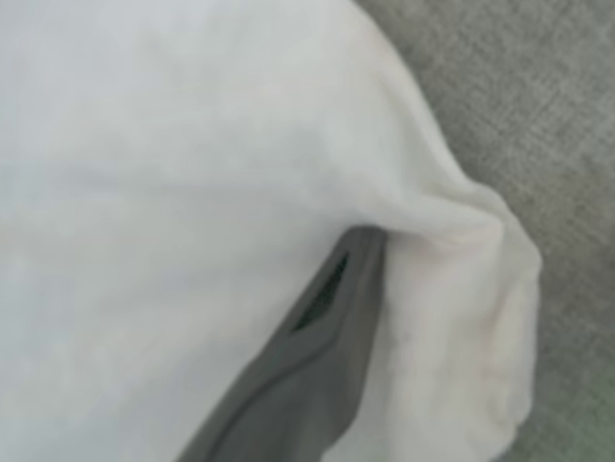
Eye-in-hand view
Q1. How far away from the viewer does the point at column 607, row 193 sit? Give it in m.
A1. 0.083 m.

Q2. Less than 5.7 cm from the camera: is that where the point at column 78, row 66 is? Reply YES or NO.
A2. NO.

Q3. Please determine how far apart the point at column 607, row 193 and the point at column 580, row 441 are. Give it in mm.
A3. 39 mm.

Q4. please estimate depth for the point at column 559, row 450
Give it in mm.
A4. 95 mm.

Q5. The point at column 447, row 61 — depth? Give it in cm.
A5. 8.1 cm.

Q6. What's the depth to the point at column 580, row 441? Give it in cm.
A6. 9.4 cm.

